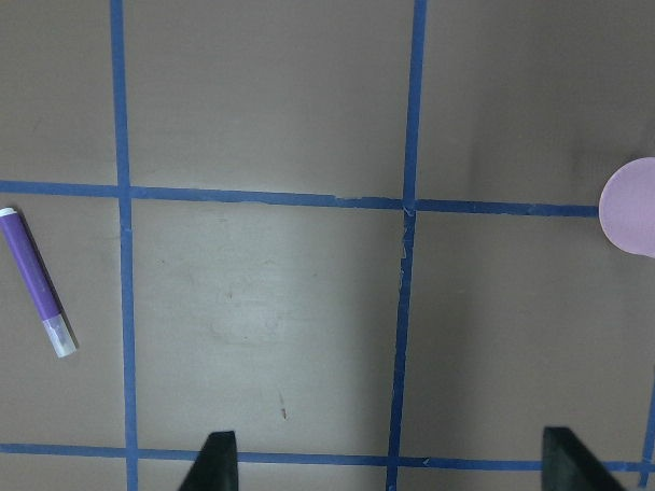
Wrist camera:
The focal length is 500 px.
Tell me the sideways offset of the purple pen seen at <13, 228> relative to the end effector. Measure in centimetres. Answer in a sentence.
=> The side offset from the fingertips to the purple pen seen at <13, 228> works out to 29.2 cm left.
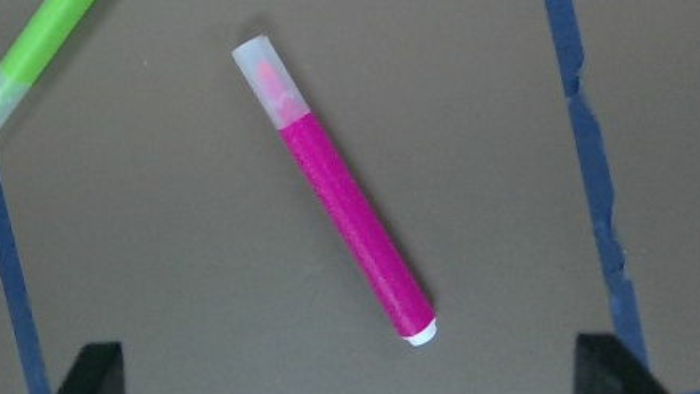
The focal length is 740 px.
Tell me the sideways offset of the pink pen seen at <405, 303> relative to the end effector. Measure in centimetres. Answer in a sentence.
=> The side offset from the fingertips to the pink pen seen at <405, 303> works out to 3.1 cm right.
